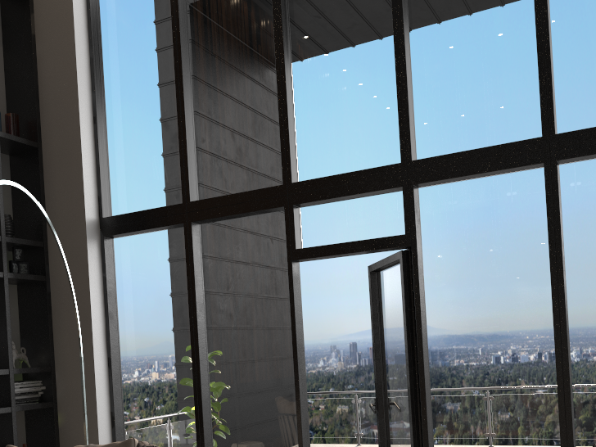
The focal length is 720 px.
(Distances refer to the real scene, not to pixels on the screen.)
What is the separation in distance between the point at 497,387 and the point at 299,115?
233 centimetres

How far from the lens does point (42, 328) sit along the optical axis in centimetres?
574

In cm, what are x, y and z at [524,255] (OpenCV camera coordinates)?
(139, 21, 453)

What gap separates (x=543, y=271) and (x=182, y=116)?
2859 mm

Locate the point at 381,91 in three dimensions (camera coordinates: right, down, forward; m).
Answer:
(0.55, -0.86, 5.08)

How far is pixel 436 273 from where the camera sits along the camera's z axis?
15.6ft

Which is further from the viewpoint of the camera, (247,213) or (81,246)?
(81,246)

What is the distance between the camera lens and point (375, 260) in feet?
76.2

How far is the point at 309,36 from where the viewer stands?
5370 mm

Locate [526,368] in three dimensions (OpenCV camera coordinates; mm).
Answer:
(1409, 892, 4419)

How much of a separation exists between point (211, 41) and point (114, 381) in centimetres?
275

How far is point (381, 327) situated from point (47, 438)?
286 cm

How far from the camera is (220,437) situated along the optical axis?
17.2 ft

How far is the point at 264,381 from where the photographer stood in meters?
5.16

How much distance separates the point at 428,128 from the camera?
16.1ft

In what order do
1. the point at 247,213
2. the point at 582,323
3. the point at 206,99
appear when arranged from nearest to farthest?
the point at 582,323
the point at 247,213
the point at 206,99

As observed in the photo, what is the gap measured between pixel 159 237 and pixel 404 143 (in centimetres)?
208

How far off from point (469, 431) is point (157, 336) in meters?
2.52

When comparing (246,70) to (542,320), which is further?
(246,70)

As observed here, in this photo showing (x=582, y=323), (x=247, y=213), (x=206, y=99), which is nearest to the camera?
(x=582, y=323)

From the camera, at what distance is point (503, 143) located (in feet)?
15.4

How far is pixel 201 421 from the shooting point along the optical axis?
17.1 ft

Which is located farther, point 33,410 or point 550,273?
point 33,410
